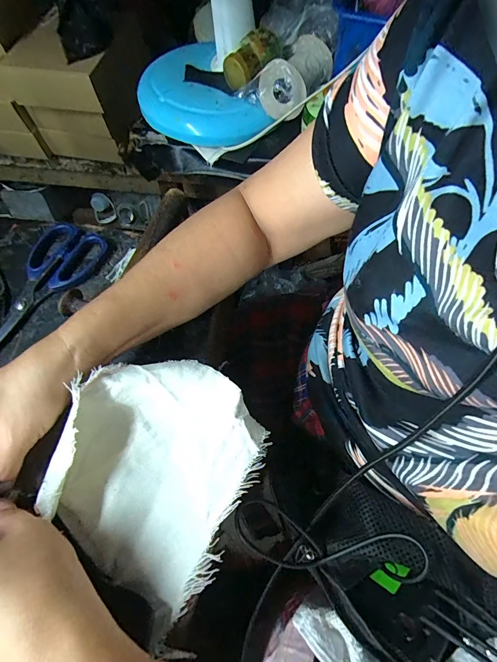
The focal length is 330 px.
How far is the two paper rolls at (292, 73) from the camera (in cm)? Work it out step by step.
Edge pixels: (325, 43), (263, 109)
Actual span ≈ 15.5 cm
Span in the image = sqrt((325 - 263)^2 + (109 - 43)^2) = 91 px
Depth = focal length * actual span / span in the image = 330 * 15.5 / 91 = 56.2 cm
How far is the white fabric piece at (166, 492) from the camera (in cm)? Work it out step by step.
Edge pixels: (242, 396), (149, 650)
Actual span ≈ 19.0 cm
Span in the image = sqrt((242 - 149)^2 + (650 - 396)^2) = 270 px
Depth = focal length * actual span / span in the image = 330 * 19.0 / 270 = 23.2 cm
